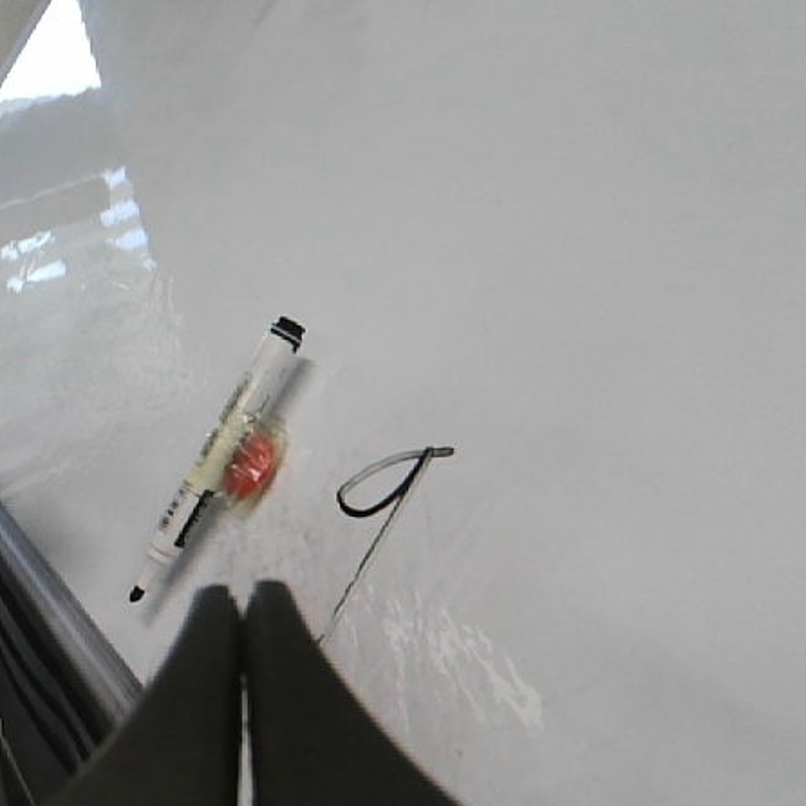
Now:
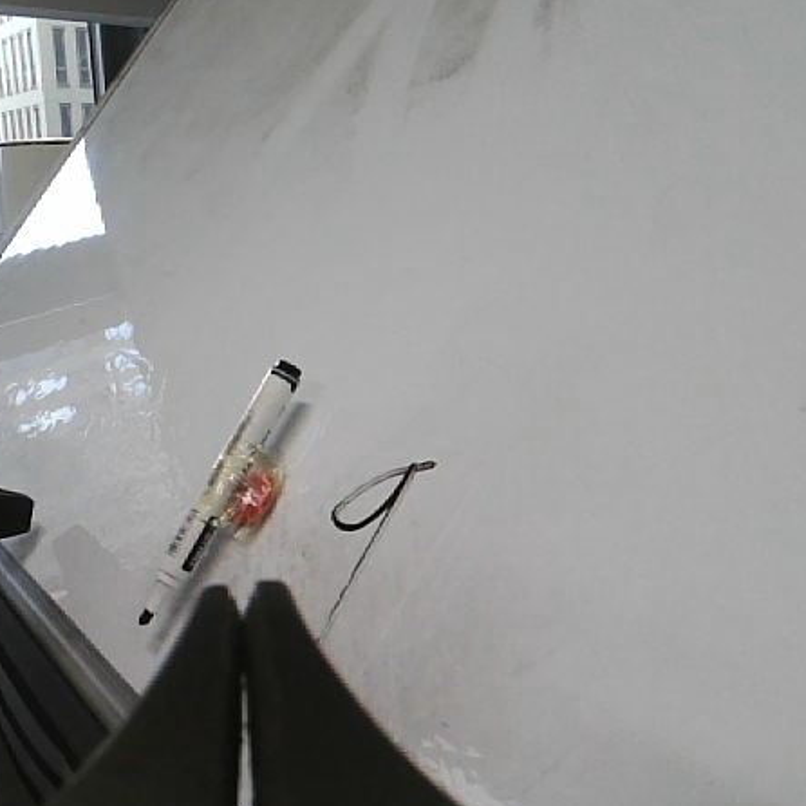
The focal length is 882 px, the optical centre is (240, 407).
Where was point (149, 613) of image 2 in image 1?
[140, 590]
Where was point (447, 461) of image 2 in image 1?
[465, 450]
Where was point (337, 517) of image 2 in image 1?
[343, 500]
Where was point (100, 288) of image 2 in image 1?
[80, 190]
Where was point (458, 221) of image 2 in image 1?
[485, 154]
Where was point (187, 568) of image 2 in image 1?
[179, 544]
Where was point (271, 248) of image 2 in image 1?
[269, 163]
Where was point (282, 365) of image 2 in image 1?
[283, 323]
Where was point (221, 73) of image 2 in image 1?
out of view
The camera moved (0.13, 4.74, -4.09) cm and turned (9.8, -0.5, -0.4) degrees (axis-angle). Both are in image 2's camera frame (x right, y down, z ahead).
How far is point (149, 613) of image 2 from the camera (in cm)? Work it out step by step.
In image 1: (140, 590)
Lens distortion: small
Corrected for the turn = (140, 590) rotated by (-9.8, 0.5, 0.4) degrees = (141, 754)
Parallax in y = 754 − 613 = 141 px
Pixels from centre = 754 − 407 = 347 px
Depth = (focal length × move down − pixels from centre × move ahead) / parallax = (882 × 4.74 − 347 × (-4.09)) / 141 = (4180.68 − (-1419.23)) / 141 = 5599.91 / 141 = 39.7 cm
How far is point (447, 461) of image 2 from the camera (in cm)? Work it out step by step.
In image 1: (465, 450)
Lens distortion: small
Corrected for the turn = (465, 450) rotated by (-9.8, 0.5, 0.4) degrees = (478, 606)
Parallax in y = 606 − 461 = 145 px
Pixels from centre = 606 − 407 = 199 px
Depth = (focal length × move down − pixels from centre × move ahead) / parallax = (882 × 4.74 − 199 × (-4.09)) / 145 = (4180.68 − (-813.91)) / 145 = 4994.59 / 145 = 34.4 cm
